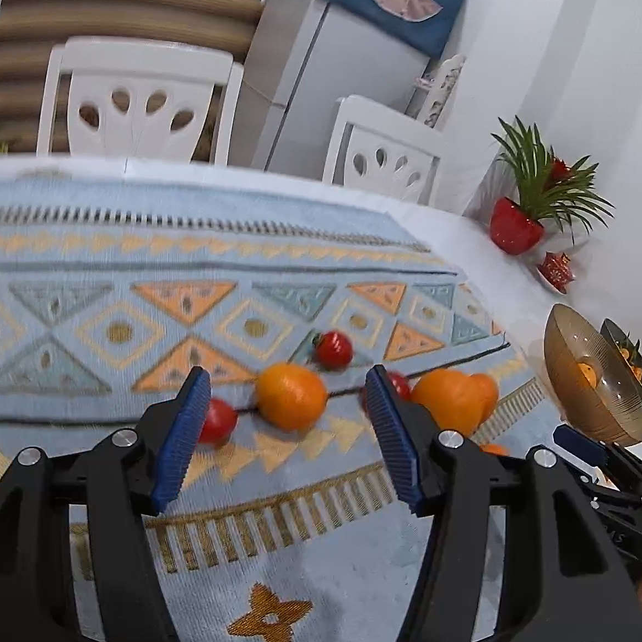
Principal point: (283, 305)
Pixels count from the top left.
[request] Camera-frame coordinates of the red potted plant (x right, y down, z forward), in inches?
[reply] (25.6, -9.3, 23.7)
